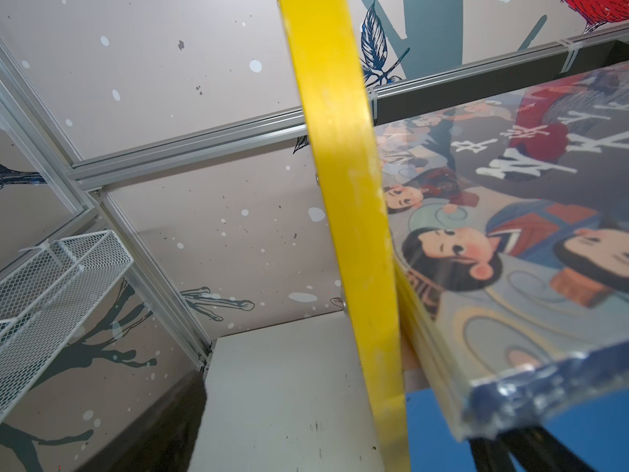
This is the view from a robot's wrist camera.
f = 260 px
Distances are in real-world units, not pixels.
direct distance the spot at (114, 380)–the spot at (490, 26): 784 mm
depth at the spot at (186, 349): 639 mm
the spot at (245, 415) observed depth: 500 mm
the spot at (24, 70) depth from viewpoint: 376 mm
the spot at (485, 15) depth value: 360 mm
